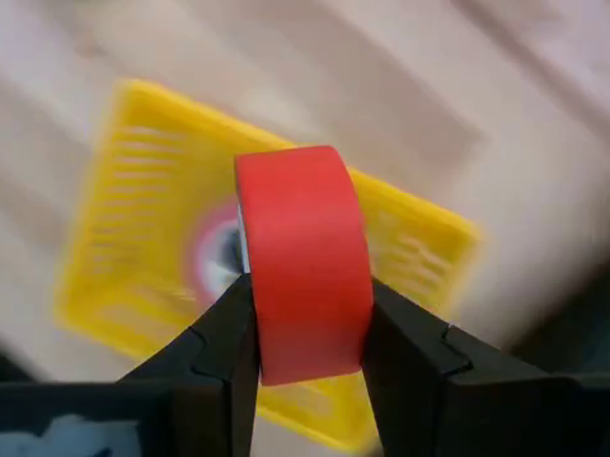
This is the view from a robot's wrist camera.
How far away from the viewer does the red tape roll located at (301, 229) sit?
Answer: 8.4 cm.
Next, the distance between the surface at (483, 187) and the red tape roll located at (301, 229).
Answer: 16.3 cm.
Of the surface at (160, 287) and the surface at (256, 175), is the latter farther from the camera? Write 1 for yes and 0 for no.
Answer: 0
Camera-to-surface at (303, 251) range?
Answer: 8.2 cm.
